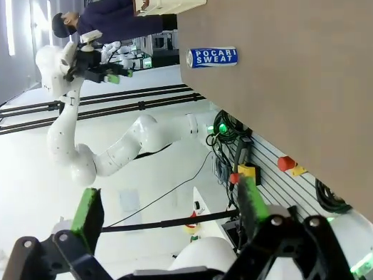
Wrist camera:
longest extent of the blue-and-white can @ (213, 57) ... 14.1 cm
